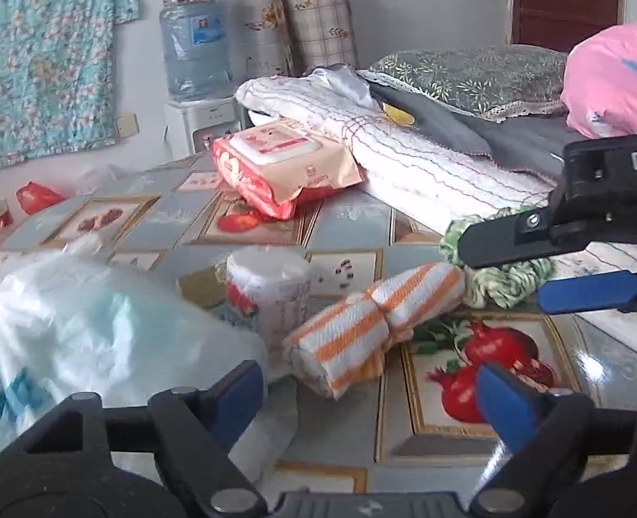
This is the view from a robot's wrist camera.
- What depth would a depth sensor at the camera report for the orange-and-white striped rolled towel? If it isn't there, say 'N/A'.
- 24.7 cm
- From where this photo was taken, how far away is point column 160, row 150?
- 179.6 cm
